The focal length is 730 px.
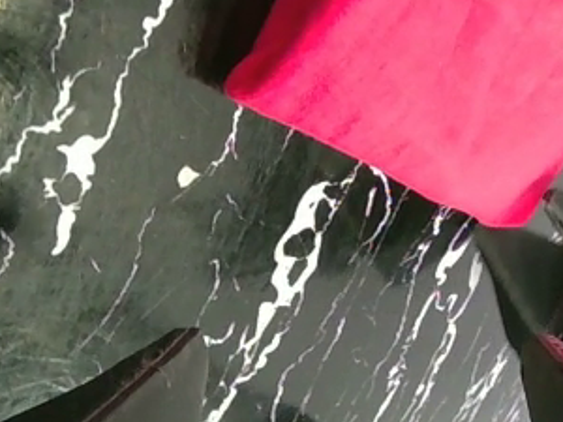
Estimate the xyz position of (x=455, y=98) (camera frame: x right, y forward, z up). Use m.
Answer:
(0.052, 0.217, 0.034)

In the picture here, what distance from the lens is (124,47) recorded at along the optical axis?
149 mm

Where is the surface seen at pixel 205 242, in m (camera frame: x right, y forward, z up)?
(-0.019, 0.195, -0.009)

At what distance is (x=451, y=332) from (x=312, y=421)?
0.123 metres

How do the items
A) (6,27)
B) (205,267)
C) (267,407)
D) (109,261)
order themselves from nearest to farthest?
(6,27)
(109,261)
(205,267)
(267,407)

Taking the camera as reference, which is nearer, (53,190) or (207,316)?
(53,190)

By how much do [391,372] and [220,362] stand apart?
0.141 m

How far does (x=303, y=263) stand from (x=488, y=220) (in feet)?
0.333

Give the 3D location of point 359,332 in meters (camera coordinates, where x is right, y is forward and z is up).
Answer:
(0.032, 0.295, -0.050)

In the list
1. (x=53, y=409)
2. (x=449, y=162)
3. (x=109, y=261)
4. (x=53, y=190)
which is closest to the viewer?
(x=53, y=409)

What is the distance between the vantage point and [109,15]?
14.4 cm

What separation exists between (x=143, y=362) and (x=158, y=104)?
0.061 m

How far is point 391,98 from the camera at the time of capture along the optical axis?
193 millimetres

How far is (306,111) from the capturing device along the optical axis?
0.176 meters

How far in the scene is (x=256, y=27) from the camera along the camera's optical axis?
0.174 metres

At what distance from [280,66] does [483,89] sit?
9.4cm

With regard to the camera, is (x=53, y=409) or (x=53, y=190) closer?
(x=53, y=409)

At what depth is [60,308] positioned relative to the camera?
0.168 m

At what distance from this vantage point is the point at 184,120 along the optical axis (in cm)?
17.0

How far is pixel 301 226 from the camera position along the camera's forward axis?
0.227 metres

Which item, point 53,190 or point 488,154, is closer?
point 53,190

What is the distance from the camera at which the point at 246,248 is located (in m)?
0.211
